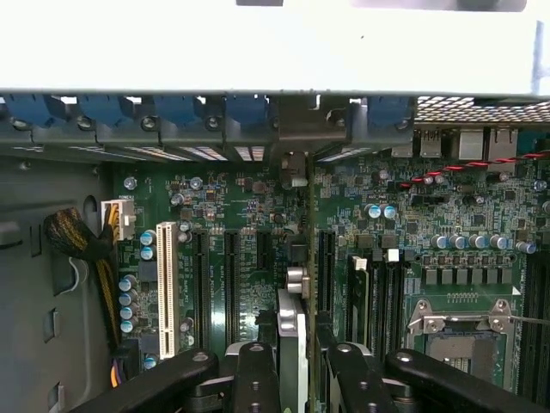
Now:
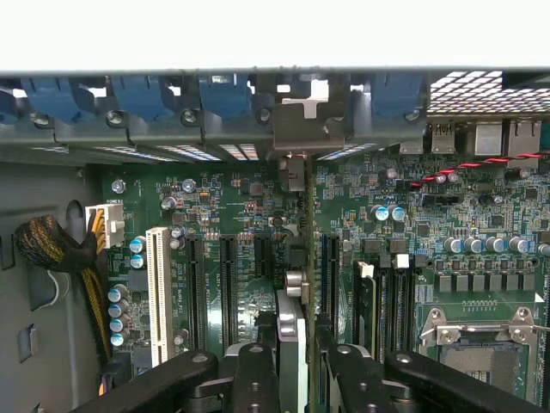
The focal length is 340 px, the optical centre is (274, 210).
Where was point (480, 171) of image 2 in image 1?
[464, 174]
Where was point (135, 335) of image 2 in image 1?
[143, 323]
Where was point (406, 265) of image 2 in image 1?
[397, 259]
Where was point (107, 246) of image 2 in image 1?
[121, 238]
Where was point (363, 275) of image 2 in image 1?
[357, 268]
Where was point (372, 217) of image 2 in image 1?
[365, 215]
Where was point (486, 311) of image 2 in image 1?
[468, 302]
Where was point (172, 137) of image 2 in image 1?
[197, 140]
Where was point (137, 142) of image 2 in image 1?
[166, 143]
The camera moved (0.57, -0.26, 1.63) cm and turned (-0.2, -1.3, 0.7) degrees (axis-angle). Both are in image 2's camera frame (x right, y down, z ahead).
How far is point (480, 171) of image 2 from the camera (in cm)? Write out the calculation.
In image 1: (464, 174)
Lens distortion: small
Without the rotation = (464, 174) rotated by (0.2, 1.3, -0.7) degrees = (474, 170)
Disparity in x = 474 - 480 = -6 px, too small to triangulate
Depth by eye ~ 20.6 cm
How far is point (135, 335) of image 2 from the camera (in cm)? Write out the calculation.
In image 1: (143, 323)
Lens distortion: small
Without the rotation = (143, 323) rotated by (0.2, 1.3, -0.7) degrees = (153, 322)
Disparity in x = 153 - 135 = 18 px
Pixels from centre = 153 - 274 = -121 px
Depth = (focal length * move right - pixels from centre * move ahead) / disparity = (340 * 0.57 - (-121) * 1.63) / 18 = (193.8 - (-197.23)) / 18 = 391.03 / 18 = 21.7 cm
